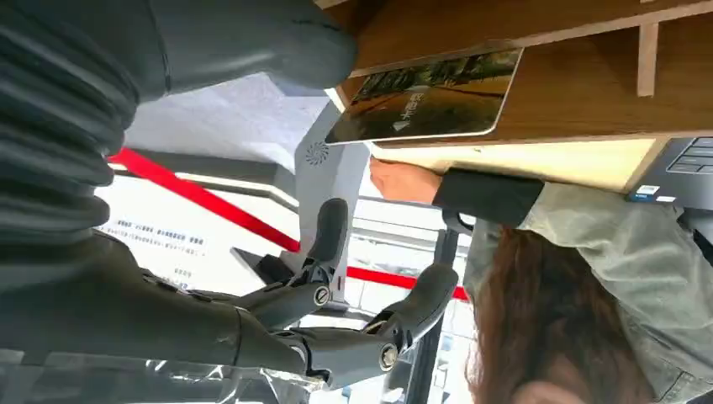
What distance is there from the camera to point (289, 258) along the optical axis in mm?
1142

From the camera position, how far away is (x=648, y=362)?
0.501 meters

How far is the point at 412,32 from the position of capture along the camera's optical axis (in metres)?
0.128

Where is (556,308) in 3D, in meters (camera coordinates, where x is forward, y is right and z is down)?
(0.580, 0.319, 0.167)

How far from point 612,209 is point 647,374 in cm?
25.5

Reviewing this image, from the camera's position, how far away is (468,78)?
0.105m

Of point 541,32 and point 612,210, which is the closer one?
point 541,32

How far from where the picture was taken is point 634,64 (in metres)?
0.108

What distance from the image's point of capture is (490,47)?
109 millimetres

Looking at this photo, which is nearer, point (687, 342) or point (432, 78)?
point (432, 78)

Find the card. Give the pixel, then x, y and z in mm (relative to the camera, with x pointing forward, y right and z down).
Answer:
(425, 94), at (110, 20, -33)

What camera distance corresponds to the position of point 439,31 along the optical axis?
121 millimetres

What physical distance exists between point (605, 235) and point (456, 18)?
43.9cm

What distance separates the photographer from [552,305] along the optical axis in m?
0.584

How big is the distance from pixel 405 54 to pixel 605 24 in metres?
0.058

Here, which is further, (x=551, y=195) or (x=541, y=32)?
(x=551, y=195)

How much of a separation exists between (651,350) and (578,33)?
0.584 m

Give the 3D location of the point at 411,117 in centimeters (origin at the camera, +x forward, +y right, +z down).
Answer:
(10.5, 1.6, -2.5)
